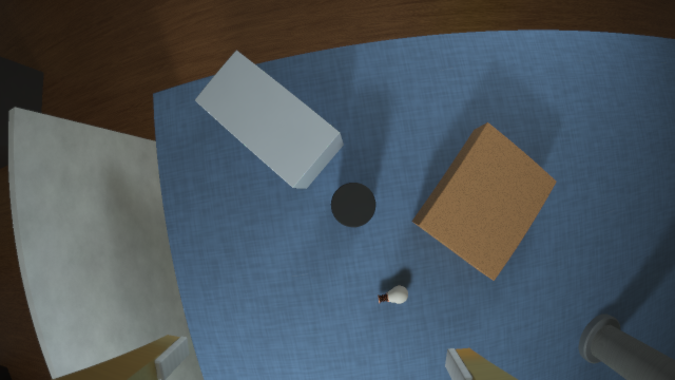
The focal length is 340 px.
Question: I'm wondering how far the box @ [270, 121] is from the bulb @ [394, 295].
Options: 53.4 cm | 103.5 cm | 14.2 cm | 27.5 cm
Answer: 27.5 cm

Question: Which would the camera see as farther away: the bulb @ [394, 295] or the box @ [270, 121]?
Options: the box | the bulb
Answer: the bulb

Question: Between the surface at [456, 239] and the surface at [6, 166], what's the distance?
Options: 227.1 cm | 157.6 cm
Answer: 227.1 cm

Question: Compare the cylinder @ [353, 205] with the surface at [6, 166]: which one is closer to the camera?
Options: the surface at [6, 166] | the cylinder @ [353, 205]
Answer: the cylinder @ [353, 205]

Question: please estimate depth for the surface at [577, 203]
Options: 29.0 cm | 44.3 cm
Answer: 44.3 cm

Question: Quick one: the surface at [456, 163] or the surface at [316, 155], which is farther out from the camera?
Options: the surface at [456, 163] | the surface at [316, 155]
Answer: the surface at [456, 163]

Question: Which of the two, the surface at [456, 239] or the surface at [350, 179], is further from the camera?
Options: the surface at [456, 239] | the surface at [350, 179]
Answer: the surface at [350, 179]

